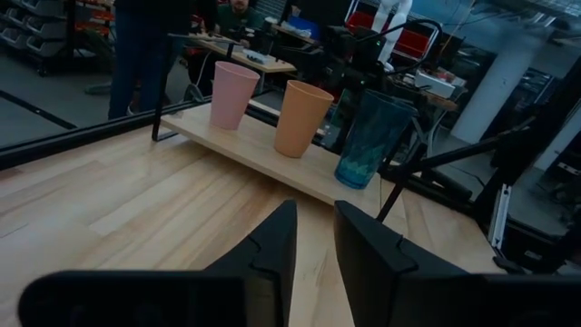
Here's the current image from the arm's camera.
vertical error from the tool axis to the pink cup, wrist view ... 1.0 inches up
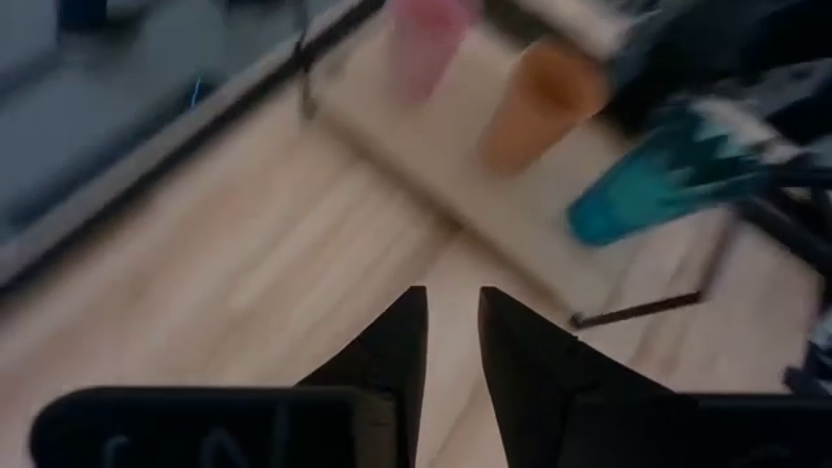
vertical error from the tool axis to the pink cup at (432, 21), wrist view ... 4.5 inches up
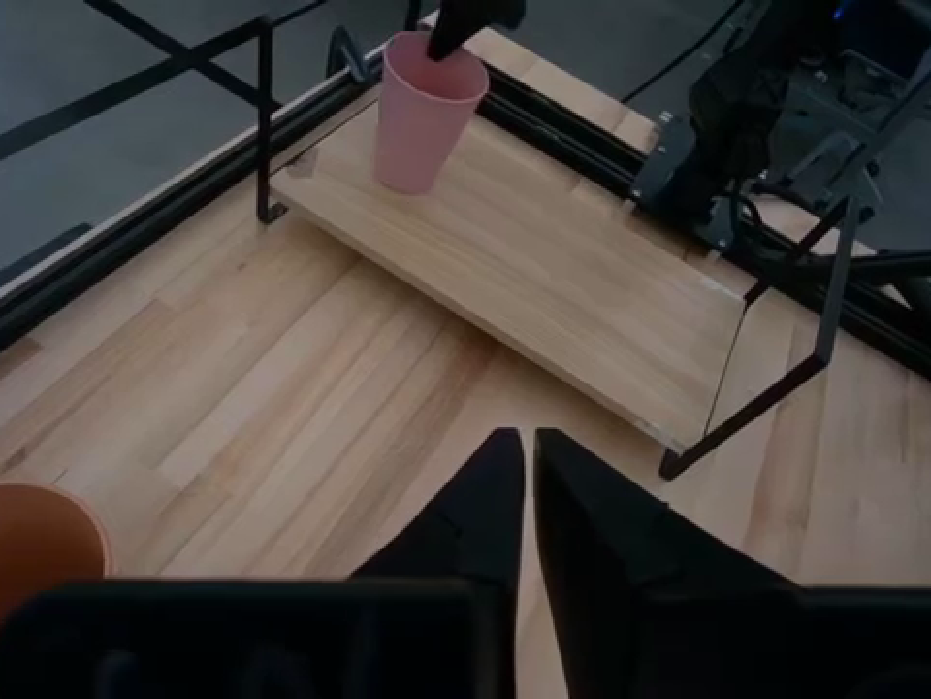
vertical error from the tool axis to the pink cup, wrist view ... 2.5 inches up
